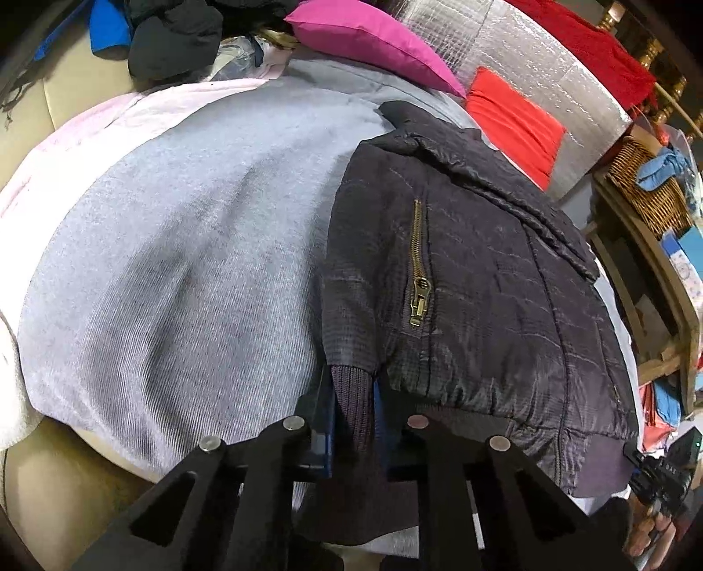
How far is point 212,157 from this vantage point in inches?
8.11

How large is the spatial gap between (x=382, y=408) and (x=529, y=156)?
1.024 m

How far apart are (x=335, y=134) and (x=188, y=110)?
219 millimetres

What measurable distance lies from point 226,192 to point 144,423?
0.173 metres

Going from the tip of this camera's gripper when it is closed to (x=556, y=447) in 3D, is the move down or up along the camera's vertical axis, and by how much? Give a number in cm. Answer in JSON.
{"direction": "down", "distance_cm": 8.8}

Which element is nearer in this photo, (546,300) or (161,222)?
(161,222)

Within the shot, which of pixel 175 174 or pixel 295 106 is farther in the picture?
pixel 295 106

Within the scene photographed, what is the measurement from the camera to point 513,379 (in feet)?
0.528

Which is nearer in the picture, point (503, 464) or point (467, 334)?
point (503, 464)

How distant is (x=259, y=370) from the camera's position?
0.426 feet

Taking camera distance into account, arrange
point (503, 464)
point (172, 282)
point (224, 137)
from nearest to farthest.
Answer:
point (503, 464) < point (172, 282) < point (224, 137)

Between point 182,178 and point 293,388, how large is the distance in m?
0.195

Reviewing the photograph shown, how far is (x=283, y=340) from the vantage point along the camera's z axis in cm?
14.1

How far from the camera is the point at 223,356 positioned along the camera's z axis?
0.127 metres

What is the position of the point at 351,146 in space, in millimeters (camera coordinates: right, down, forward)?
(1, -183, 284)

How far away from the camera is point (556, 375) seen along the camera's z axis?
17.8cm

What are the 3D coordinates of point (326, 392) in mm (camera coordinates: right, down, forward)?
(-9, 33, 94)

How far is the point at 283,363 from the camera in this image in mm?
135

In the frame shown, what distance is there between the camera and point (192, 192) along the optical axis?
6.94 inches

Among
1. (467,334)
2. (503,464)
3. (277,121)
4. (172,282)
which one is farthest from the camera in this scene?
(277,121)

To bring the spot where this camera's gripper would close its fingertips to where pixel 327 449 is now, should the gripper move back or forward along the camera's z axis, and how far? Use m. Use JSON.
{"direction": "back", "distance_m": 0.062}

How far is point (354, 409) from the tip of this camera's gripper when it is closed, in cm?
3.6

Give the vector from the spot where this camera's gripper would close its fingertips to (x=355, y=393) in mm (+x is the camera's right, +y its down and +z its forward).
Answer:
(2, 0, -33)

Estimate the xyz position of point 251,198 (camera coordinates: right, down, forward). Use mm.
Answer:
(-78, -80, 191)

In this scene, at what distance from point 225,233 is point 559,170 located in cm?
127.7

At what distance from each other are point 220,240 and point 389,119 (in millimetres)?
359

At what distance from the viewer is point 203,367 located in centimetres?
12.0
